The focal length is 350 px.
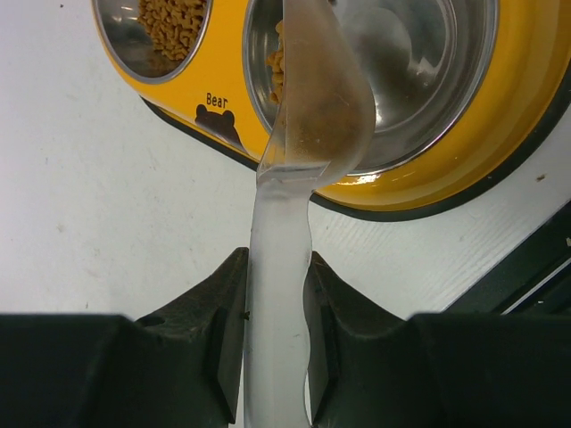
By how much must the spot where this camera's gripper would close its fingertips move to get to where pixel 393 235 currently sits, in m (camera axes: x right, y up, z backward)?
(0.079, 0.003, -0.094)

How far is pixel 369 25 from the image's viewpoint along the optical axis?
0.206 meters

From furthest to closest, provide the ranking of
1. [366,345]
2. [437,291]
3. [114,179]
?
[114,179] → [437,291] → [366,345]

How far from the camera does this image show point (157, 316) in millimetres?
76

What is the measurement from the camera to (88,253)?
0.496 meters

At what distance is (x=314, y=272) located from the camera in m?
0.113

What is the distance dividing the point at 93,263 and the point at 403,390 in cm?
54.0

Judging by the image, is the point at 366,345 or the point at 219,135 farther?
the point at 219,135

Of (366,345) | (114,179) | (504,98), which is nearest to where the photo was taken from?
(366,345)

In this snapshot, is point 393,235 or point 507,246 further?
point 393,235

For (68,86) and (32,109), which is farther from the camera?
(32,109)

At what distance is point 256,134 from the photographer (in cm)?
22.8

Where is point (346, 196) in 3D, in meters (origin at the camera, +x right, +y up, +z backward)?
(0.038, 0.010, -0.213)

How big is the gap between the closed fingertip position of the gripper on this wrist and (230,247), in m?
0.191

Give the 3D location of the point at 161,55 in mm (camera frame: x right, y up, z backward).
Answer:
(-102, 130, -289)

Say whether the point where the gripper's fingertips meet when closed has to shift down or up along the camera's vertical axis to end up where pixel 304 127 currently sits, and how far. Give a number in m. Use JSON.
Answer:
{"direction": "up", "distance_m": 0.049}

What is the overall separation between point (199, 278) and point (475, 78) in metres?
0.308

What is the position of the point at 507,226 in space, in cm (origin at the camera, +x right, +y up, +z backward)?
(13.1, -0.8, -20.3)

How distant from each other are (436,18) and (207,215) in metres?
0.245

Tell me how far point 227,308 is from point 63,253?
1.849 feet

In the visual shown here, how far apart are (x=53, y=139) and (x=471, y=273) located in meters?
0.515

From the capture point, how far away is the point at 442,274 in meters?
0.231

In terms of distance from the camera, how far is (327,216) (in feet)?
0.878

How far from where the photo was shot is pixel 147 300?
17.34 inches

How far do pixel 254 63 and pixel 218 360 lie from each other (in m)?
0.192

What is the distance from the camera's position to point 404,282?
24.7 centimetres

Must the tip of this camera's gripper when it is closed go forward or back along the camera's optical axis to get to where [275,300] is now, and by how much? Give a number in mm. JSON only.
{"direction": "back", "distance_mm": 29}
